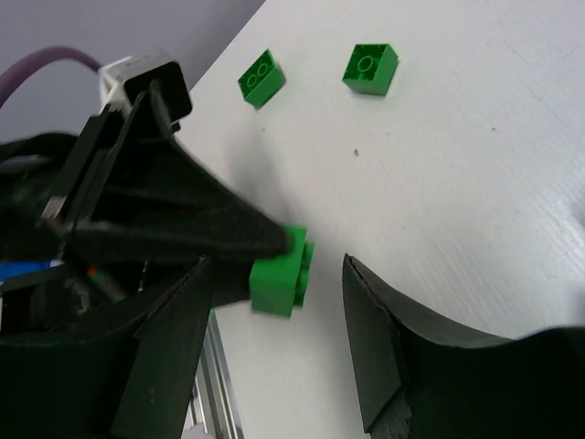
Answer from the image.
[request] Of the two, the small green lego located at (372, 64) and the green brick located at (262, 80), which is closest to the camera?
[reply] small green lego
